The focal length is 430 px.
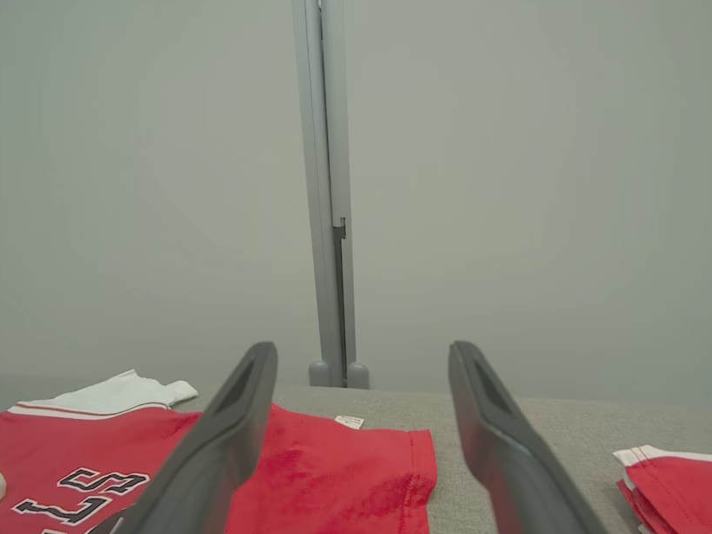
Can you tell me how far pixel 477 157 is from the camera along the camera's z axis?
652 millimetres

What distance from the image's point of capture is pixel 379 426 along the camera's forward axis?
36.8 cm

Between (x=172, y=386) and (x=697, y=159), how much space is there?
29.15 inches

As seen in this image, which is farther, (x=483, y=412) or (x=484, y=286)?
(x=484, y=286)

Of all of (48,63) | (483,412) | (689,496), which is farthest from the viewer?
(48,63)

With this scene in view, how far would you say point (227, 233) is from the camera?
0.746 metres

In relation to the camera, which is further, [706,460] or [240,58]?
[240,58]

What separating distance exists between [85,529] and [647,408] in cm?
48.8

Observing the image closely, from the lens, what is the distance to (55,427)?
0.361m

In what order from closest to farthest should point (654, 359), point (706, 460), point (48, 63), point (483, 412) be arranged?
point (483, 412), point (706, 460), point (654, 359), point (48, 63)

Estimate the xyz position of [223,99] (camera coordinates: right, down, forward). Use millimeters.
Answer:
(-209, -260, 699)

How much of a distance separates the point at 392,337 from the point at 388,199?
0.768 ft

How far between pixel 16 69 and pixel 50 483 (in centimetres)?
75.6

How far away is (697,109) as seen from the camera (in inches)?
23.15

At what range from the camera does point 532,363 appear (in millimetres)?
701

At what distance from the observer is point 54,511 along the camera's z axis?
0.867 ft

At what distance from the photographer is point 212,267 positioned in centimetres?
76.5

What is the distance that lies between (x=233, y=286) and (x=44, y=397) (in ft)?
1.161

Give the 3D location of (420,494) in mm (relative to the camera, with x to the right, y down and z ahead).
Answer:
(42, 152, 271)

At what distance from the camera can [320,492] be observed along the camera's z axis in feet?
0.855

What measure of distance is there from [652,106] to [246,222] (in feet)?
2.038

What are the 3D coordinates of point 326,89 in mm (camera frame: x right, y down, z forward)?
(-46, -266, 676)

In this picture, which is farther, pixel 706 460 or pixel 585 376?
pixel 585 376
